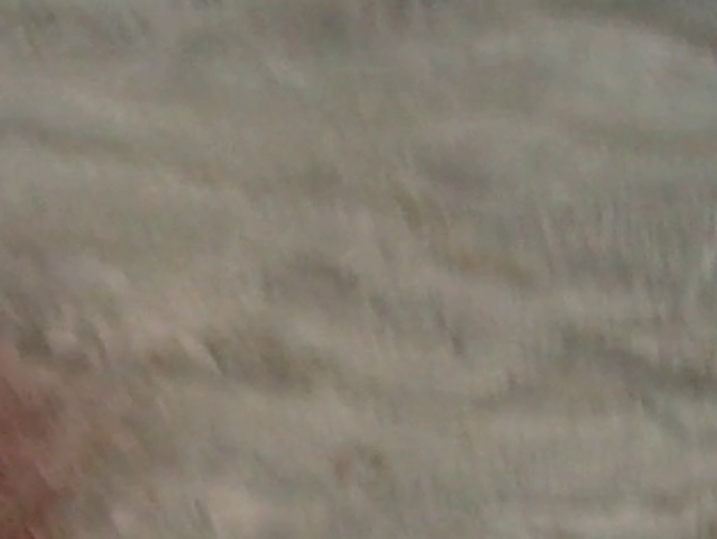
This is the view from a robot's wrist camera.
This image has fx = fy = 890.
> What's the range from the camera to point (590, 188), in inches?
13.2
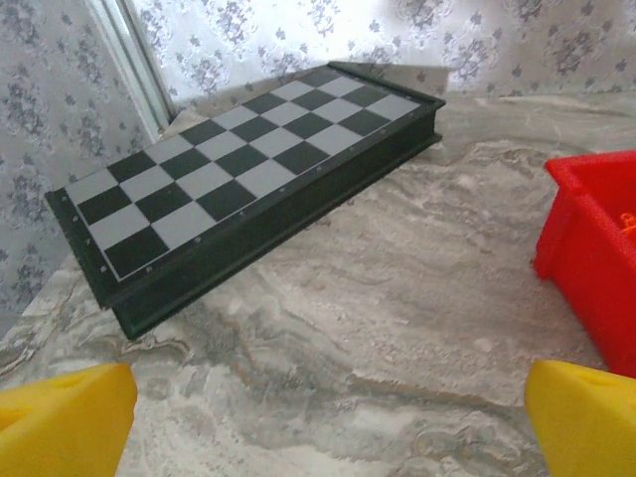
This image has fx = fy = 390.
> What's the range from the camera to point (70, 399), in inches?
2.9
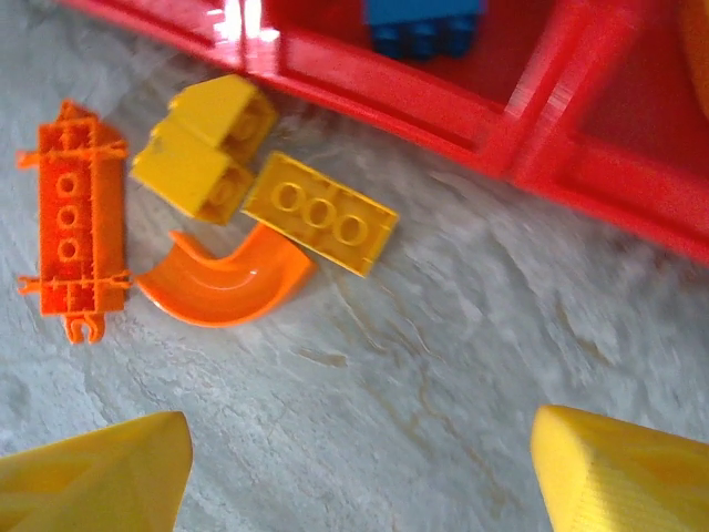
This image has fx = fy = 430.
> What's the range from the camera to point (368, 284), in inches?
8.3
